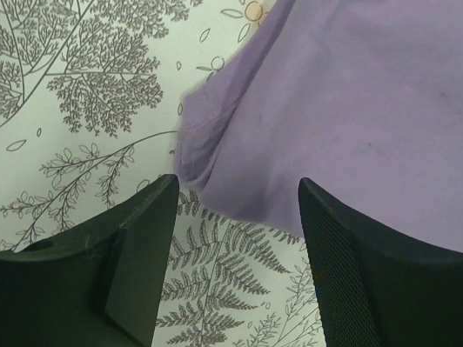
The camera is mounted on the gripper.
Is the lavender fabric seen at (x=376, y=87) found on the right side of the jaws from the camera's view?
Answer:
yes
Ignoring left-right and up-down, how far ahead of the fingers along the tool axis is the lavender fabric?
Answer:
5.6cm
